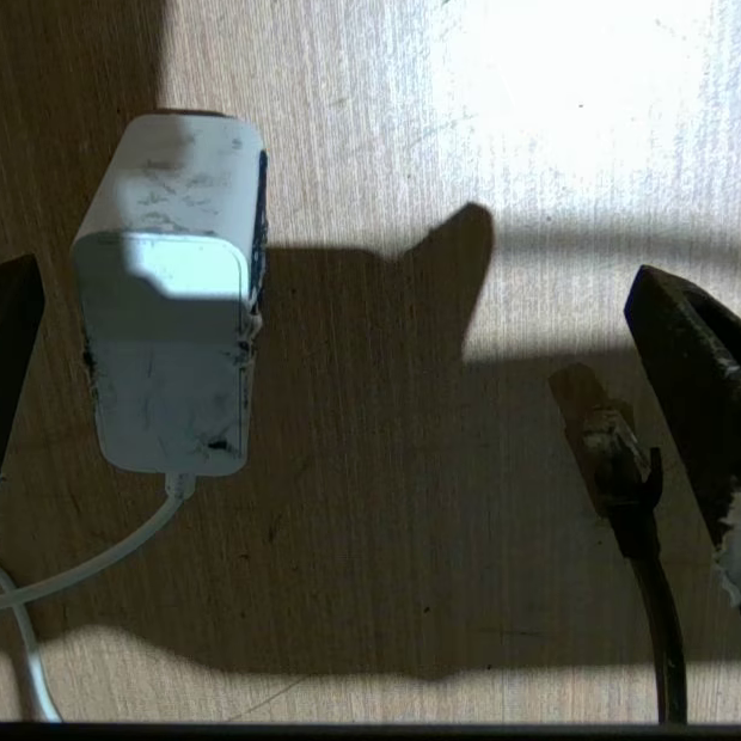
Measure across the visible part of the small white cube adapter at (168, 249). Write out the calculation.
Physical span ~ 6.7 cm
Edges: (163, 473), (172, 112)
Apparent span = sqrt((172 - 163)**2 + (473 - 112)**2) = 361 px
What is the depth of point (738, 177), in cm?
17.0
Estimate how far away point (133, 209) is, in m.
0.12
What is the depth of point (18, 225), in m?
0.18
